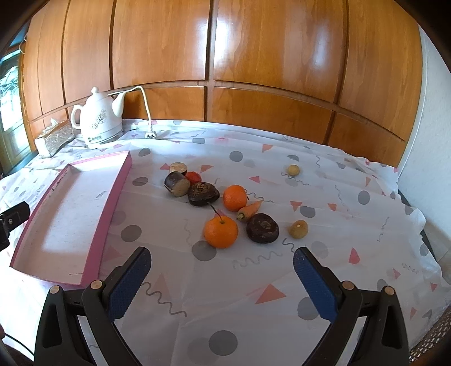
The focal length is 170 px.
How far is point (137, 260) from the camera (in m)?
0.090
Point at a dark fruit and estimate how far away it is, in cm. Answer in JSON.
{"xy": [262, 229], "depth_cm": 20.6}
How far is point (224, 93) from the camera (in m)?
0.436
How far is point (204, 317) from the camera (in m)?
0.133
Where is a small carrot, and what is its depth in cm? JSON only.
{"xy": [248, 211], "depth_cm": 22.9}
